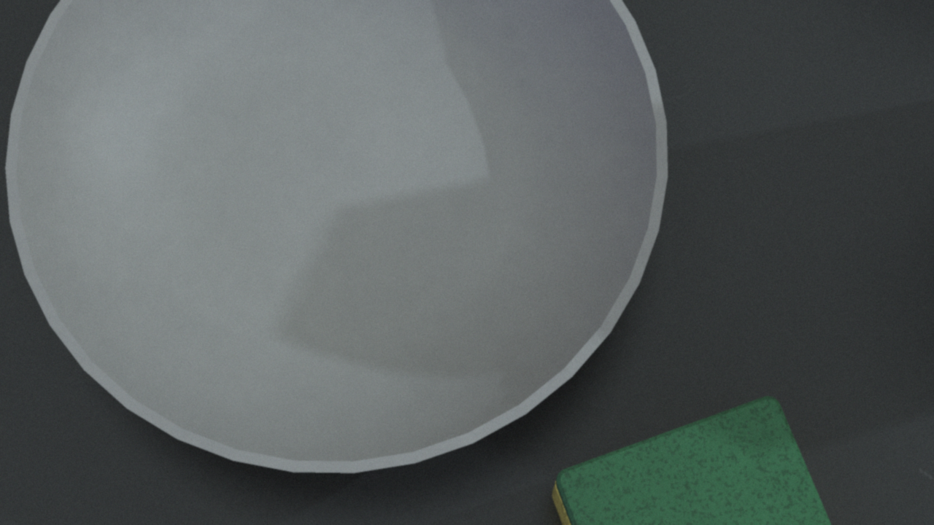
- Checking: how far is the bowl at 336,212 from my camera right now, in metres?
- Roughly 0.479 m.
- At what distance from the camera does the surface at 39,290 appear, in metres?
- Roughly 0.435 m.
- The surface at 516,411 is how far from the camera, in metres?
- Roughly 0.425 m.
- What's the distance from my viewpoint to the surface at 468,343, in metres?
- Roughly 0.461 m.
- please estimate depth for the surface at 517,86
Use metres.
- Roughly 0.485 m.
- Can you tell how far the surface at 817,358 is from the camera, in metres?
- Roughly 0.469 m.
